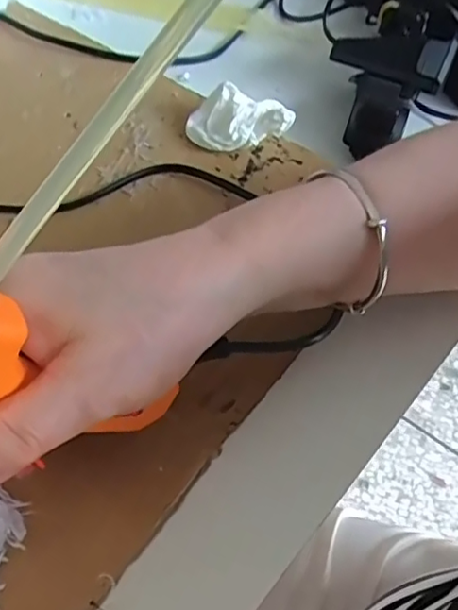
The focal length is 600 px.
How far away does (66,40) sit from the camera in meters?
0.432

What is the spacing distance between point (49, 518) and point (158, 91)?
0.937 feet

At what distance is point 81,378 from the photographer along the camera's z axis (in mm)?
187

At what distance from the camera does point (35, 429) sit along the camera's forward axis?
0.185 metres

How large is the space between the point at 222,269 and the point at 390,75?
24.3 centimetres

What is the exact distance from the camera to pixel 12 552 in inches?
8.87

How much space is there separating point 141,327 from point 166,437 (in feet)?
0.284

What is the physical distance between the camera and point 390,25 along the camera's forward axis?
44.5cm

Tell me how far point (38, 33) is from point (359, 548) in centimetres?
44.0

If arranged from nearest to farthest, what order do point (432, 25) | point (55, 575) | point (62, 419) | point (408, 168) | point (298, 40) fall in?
point (62, 419)
point (55, 575)
point (408, 168)
point (432, 25)
point (298, 40)

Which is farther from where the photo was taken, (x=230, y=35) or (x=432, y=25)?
(x=230, y=35)

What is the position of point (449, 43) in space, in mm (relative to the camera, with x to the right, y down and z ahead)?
(136, -161, 377)

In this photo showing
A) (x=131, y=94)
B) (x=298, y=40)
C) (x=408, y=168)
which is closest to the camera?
(x=131, y=94)

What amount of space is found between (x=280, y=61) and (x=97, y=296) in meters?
0.328

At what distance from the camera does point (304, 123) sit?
0.441m

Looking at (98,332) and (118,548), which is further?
(118,548)

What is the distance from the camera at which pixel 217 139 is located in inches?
14.43

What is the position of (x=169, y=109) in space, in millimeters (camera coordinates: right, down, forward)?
(-40, -130, 399)

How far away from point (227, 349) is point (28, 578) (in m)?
0.114

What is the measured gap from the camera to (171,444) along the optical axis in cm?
25.9

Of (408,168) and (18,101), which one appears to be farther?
(18,101)

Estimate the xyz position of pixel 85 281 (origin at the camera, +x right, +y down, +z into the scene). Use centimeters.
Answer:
(-4.7, -0.8, 19.5)

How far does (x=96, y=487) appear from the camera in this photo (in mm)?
244
